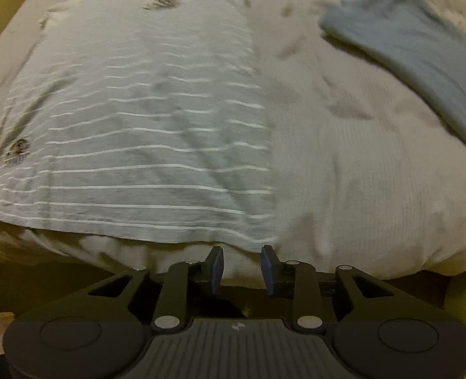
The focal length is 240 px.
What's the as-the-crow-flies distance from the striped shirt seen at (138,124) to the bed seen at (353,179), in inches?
8.3 inches
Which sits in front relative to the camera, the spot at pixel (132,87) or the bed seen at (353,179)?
The bed seen at (353,179)
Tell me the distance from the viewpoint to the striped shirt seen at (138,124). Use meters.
0.225 meters
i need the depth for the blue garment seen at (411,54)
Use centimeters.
19.7 centimeters
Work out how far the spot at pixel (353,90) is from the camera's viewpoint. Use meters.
0.203 meters
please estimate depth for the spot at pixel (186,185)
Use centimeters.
20.1 centimeters
